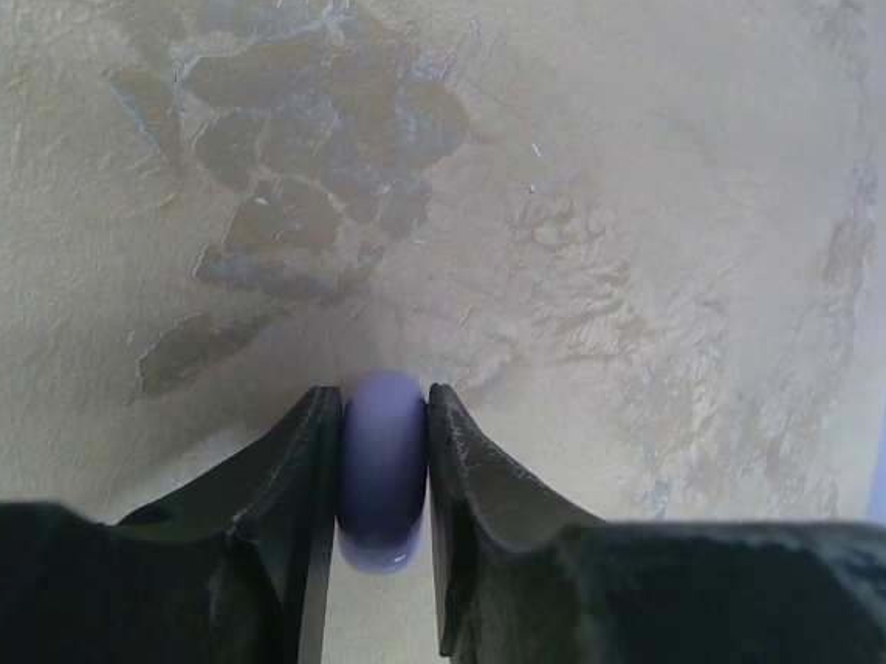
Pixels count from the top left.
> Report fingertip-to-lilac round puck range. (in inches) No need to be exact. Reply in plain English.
Right now, the lilac round puck is 1 inch from the gripper tips.
